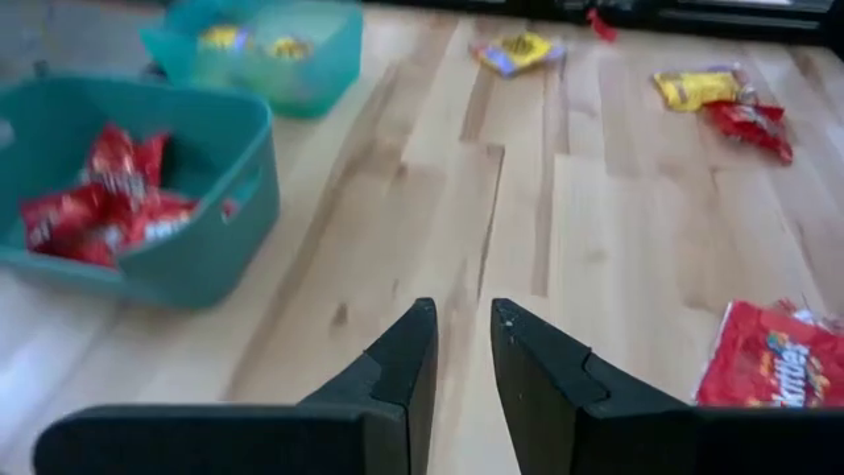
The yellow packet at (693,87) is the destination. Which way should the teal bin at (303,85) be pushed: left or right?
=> right
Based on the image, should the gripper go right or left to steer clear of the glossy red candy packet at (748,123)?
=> left
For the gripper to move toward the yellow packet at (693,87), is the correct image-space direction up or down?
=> up
